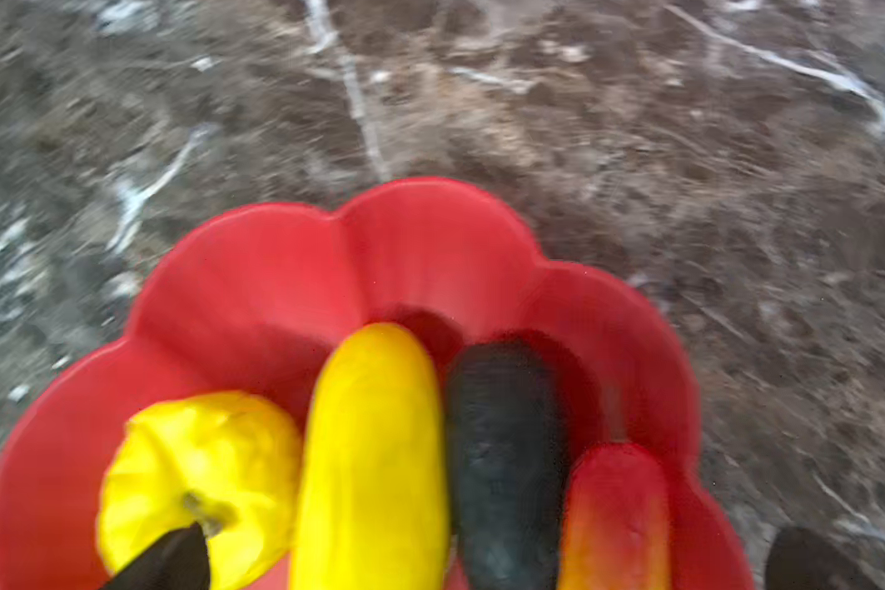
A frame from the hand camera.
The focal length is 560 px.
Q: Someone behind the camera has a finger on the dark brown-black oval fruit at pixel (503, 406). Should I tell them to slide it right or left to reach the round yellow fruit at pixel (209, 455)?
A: left
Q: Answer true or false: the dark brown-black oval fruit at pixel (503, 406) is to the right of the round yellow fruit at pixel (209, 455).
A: true
